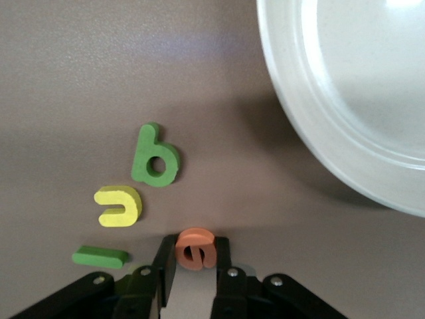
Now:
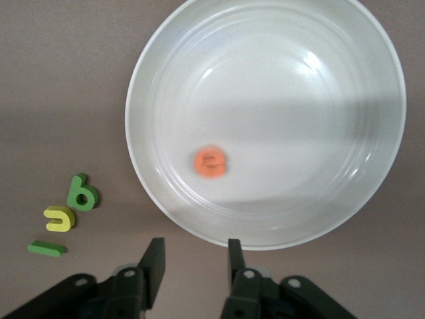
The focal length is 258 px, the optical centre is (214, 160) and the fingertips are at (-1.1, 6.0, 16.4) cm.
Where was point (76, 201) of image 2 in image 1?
[147, 170]
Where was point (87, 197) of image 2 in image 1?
[166, 162]
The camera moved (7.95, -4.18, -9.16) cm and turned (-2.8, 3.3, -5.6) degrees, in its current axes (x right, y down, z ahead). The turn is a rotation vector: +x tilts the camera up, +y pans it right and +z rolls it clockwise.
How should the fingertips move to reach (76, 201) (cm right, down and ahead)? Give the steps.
Same point in image 1: (147, 170)
Lens distortion: small
Corrected for the turn = (147, 170) rotated by (2.8, -3.3, 5.6) degrees = (131, 150)
Shift in x = 131 - 76 = 55 px
Pixels from centre = 131 - 214 = -83 px
Depth = (focal length * move right - pixels from centre * move ahead) / shift = (258 * 7.95 - (-83) * (-9.16)) / 55 = (2051.1 - 760.28) / 55 = 1290.82 / 55 = 23.5 cm
Right of the camera = (x - centre x) * depth / focal length = (76 - 214) * 23.5 / 258 = -12.6 cm
Down from the camera = (y - centre y) * depth / focal length = (201 - 160) * 23.5 / 258 = 3.7 cm
From the fingertips = (right, down, depth) - fingertips = (-12.6, 3.7, 23.5) - (-1.1, 6.0, 16.4) = (-11.5, -2.3, 7.1) cm
Would the fingertips close on that exact spot? no
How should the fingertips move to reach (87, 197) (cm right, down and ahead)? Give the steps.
Same point in image 1: (166, 162)
Lens distortion: small
Corrected for the turn = (166, 162) rotated by (2.8, -3.3, 5.6) degrees = (151, 144)
Shift in x = 151 - 87 = 64 px
Pixels from centre = 151 - 214 = -63 px
Depth = (focal length * move right - pixels from centre * move ahead) / shift = (258 * 7.95 - (-63) * (-9.16)) / 64 = (2051.1 - 577.08) / 64 = 1474.02 / 64 = 23.0 cm
Right of the camera = (x - centre x) * depth / focal length = (87 - 214) * 23.0 / 258 = -11.3 cm
Down from the camera = (y - centre y) * depth / focal length = (197 - 160) * 23.0 / 258 = 3.3 cm
From the fingertips = (right, down, depth) - fingertips = (-11.3, 3.3, 23.0) - (-1.1, 6.0, 16.4) = (-10.2, -2.7, 6.6) cm
Would the fingertips close on that exact spot? no
